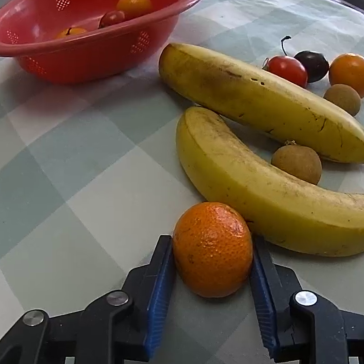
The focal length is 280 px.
**What's the camera depth reading for the brown kiwi located at (296, 164) (meters)? Just the number.**
0.15

**Which is closer: the surface at (94, 234), the dark plum located at (312, 64)?**
surface at (94, 234)

**Please report the distance between the lens and the surface at (143, 37). Give it in meters. Just the number.**
0.19

**the depth at the small orange mandarin located at (212, 249) (meters)? Just the number.**
0.10

